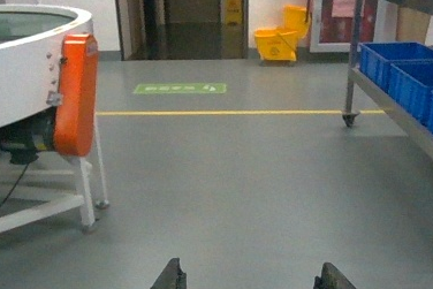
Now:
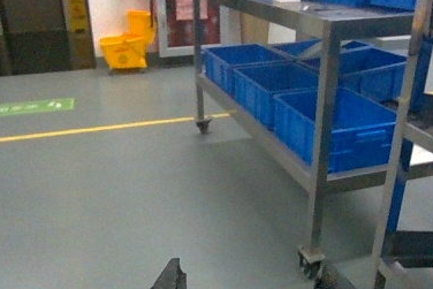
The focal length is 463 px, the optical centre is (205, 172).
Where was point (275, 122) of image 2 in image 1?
[430, 116]
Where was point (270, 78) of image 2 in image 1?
[429, 75]
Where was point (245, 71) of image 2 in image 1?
[403, 67]
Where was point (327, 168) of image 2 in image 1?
out of view
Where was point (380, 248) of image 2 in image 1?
out of view
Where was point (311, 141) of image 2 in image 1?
out of view
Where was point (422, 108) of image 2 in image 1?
out of view
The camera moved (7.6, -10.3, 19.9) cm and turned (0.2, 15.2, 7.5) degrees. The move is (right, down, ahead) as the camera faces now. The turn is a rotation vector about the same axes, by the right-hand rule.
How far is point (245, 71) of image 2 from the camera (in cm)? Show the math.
Same point in image 1: (403, 67)
Lens distortion: small
With the camera's turn undone = (403, 67) rotated by (-0.2, -15.2, -7.5) degrees = (256, 60)
Parallax in x = 256 - 245 = 11 px
Pixels from centre = 256 - 205 = 51 px
Depth = (focal length × move right - pixels from centre × move ahead) / parallax = (463 × 7.6 - 51 × 19.9) / 11 = (3518.8 - 1014.9) / 11 = 2503.9 / 11 = 227.6 cm
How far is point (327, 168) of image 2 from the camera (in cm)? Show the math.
Same point in image 1: out of view, so can't triangulate
Depth by eye ≈ 151.3 cm
